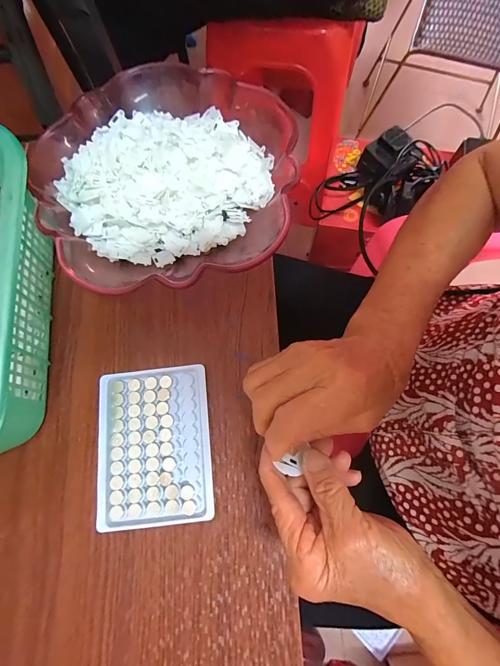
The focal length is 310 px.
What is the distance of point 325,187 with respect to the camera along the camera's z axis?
54.5 centimetres

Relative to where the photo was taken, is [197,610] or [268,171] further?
[268,171]

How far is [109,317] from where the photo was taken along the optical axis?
318mm

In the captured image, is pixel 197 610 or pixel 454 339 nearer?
pixel 197 610

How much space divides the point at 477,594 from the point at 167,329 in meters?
0.373

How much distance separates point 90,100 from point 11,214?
16.9 centimetres

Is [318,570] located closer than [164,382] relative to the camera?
Yes

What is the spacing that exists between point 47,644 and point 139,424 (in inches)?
6.87

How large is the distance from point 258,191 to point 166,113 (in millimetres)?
151

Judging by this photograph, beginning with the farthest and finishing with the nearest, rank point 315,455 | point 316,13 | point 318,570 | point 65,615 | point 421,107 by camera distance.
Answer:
point 421,107, point 316,13, point 65,615, point 315,455, point 318,570

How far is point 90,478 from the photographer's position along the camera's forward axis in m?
0.274

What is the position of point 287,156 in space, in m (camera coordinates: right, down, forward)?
(0.034, -0.162, 0.287)

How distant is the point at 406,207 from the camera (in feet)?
1.526

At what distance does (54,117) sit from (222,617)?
1.881ft

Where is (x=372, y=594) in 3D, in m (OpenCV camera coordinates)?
(0.071, 0.150, 0.179)

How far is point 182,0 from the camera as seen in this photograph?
1.894 feet

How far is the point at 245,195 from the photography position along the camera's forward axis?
31.4 centimetres

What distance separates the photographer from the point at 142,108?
344 mm

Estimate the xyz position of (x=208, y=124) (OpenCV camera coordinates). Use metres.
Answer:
(-0.044, -0.221, 0.330)

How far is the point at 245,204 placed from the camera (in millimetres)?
317

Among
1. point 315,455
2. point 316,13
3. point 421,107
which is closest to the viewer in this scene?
point 315,455

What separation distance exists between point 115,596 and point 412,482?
0.899 ft

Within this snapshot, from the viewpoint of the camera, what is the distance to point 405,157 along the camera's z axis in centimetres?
51.0
